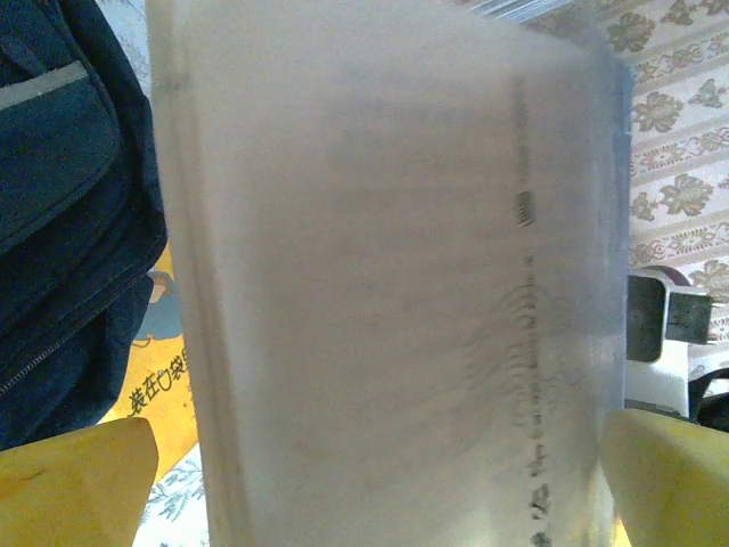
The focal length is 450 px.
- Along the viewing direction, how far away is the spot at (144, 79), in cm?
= 42.8
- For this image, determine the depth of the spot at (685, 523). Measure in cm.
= 7.0
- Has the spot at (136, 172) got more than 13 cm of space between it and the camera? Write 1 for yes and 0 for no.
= 1
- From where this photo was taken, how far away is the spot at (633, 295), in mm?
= 207
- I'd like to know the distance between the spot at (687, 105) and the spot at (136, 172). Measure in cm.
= 79.6
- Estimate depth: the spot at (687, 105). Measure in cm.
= 69.2
